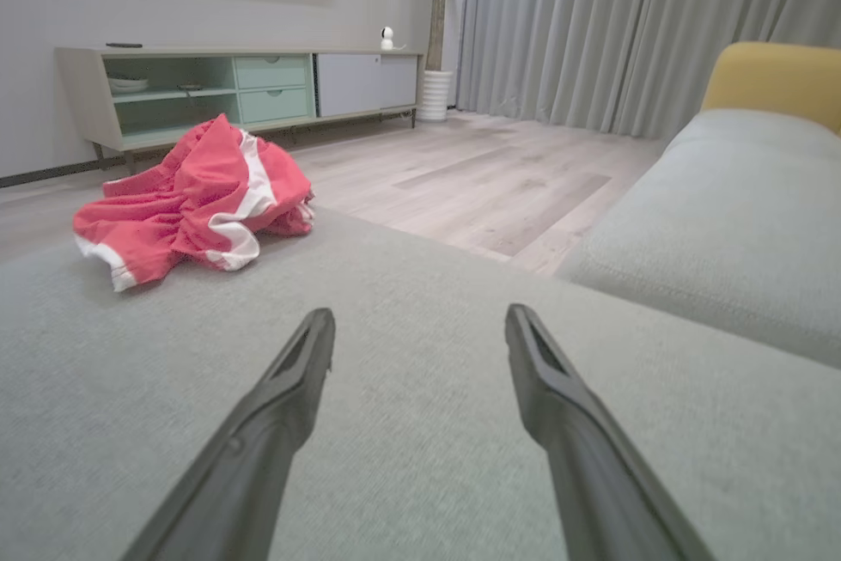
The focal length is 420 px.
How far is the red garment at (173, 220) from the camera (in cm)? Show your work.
Physical span ≈ 21.0 cm
Edge pixels: (101, 259), (291, 158)
Span in the image = √((291 - 101)² + (259 - 158)²) = 215 px
Distance = focal length · physical span / span in the image = 420 · 21.0 / 215 = 41.0 cm
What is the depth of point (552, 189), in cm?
193.9
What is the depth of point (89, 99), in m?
1.637
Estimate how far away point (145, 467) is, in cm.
20.3
